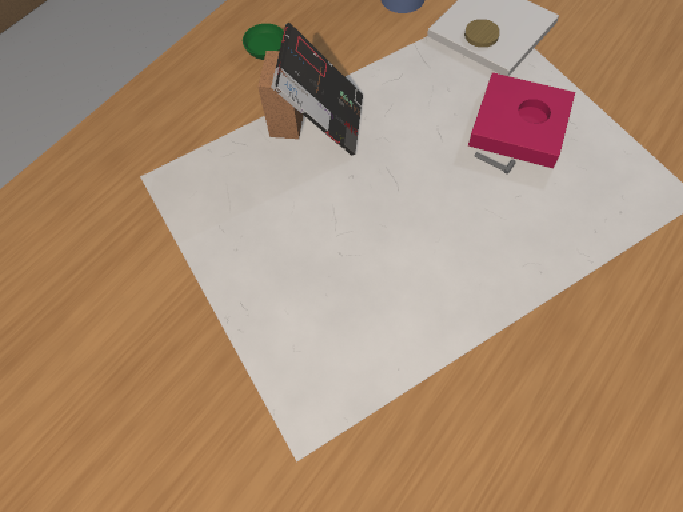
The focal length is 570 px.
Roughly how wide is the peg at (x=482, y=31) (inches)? 1.5 inches
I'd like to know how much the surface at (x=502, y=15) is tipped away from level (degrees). 1°
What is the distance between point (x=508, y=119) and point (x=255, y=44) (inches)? 12.1 inches
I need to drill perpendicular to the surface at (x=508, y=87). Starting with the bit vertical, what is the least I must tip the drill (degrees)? 0°
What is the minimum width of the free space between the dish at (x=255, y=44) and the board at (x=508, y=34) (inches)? 6.5 inches
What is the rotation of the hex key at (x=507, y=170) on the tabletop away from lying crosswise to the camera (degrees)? 35°
